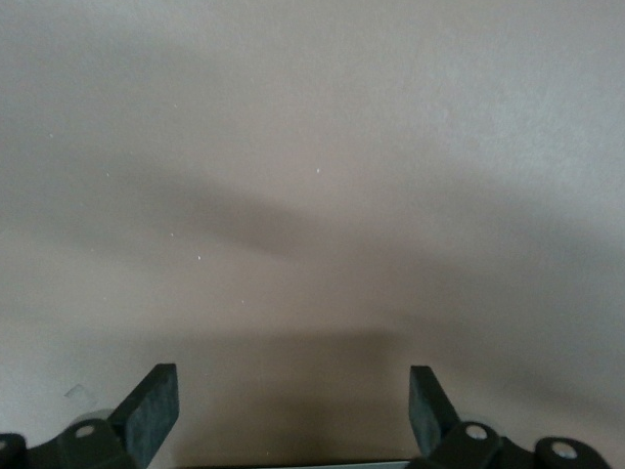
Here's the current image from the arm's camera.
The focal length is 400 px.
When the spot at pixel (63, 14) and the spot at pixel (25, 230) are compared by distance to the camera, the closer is the spot at pixel (63, 14).
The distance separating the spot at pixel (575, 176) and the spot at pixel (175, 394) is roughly 11.1 inches.
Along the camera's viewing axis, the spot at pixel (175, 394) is 6.1 inches out.
